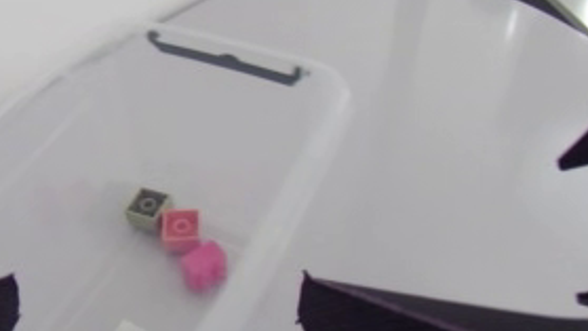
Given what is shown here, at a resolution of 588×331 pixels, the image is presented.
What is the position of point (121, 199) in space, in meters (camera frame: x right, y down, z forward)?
(-0.161, 0.032, 0.426)

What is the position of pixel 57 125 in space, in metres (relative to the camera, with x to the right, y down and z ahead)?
(-0.160, -0.028, 0.297)

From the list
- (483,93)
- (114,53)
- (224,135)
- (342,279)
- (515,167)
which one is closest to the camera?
(114,53)

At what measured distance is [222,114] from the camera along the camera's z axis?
0.355m

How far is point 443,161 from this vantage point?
0.517 metres

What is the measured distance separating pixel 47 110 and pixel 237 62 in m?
0.135

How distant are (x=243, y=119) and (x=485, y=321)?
29.8 centimetres

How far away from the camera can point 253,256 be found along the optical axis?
0.203 m

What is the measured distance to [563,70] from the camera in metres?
0.705

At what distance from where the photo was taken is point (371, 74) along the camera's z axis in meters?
0.619

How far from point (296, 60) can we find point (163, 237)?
0.596 feet

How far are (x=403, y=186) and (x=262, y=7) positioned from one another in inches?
15.40

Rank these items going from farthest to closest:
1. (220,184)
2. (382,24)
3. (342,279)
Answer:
(382,24) → (220,184) → (342,279)

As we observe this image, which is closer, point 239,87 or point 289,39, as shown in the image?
point 239,87

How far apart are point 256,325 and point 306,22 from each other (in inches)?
18.95

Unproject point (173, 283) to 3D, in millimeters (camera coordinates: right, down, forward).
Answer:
(-96, 98, 377)

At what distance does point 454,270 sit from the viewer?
0.419 m

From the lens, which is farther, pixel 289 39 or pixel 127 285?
pixel 289 39

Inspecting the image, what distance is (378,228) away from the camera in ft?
1.453

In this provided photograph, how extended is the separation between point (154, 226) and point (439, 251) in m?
0.262

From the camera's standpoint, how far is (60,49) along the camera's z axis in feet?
1.786

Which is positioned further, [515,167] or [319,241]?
[515,167]

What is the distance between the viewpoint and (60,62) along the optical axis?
294mm
